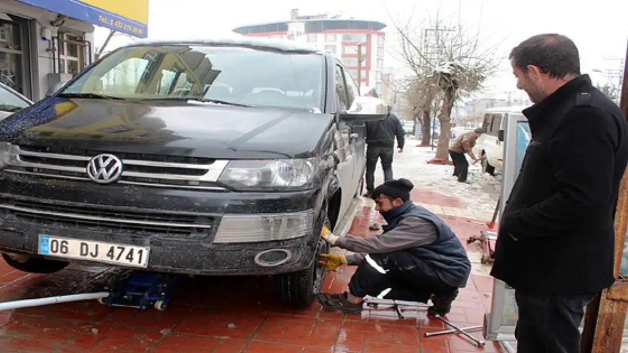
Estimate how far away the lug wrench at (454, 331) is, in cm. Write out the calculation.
Opposite edges: (424, 335), (482, 328)
Actual size parallel to the image plane ≈ 37.6 cm
Size in pixels = √((482 − 424)² + (335 − 328)²) = 58 px
Focal length ≈ 530 px
Depth = focal length × actual size ÷ size in pixels = 530 × 37.6 ÷ 58 = 343.6 cm
